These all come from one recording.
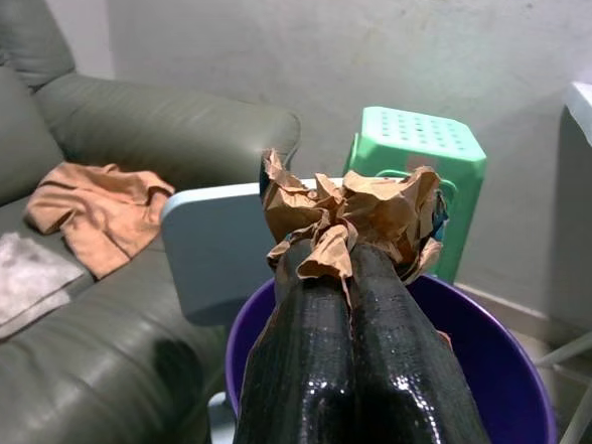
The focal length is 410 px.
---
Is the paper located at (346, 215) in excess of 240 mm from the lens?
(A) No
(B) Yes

A

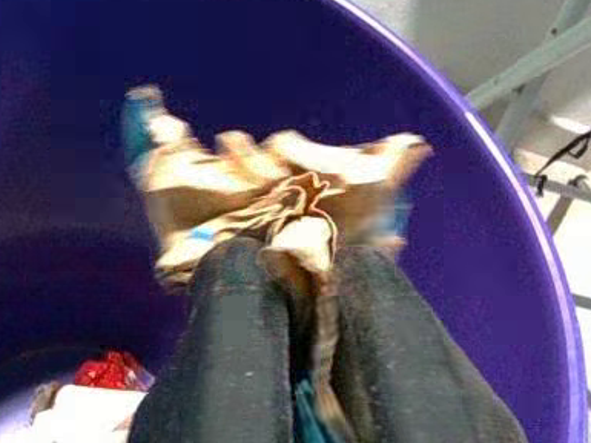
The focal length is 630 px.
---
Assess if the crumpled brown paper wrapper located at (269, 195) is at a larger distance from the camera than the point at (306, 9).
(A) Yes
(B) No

B

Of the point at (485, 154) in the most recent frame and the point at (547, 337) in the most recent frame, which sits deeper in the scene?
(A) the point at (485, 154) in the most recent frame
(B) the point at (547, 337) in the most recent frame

A

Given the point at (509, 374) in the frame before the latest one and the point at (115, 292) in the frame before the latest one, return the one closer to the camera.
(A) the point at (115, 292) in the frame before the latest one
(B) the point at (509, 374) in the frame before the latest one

B

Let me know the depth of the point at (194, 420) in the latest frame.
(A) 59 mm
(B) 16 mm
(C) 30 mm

A

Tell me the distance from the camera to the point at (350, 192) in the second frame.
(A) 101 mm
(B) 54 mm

A

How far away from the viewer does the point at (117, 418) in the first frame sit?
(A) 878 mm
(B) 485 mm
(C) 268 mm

B

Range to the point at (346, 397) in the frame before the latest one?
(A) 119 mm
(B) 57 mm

B

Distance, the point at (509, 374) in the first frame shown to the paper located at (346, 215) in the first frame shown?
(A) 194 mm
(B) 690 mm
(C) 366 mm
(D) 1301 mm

C

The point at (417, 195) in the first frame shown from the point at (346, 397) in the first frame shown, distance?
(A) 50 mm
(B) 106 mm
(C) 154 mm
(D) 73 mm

D

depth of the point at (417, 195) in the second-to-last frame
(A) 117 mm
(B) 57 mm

A

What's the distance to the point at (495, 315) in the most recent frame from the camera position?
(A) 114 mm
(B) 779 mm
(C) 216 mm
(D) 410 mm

C

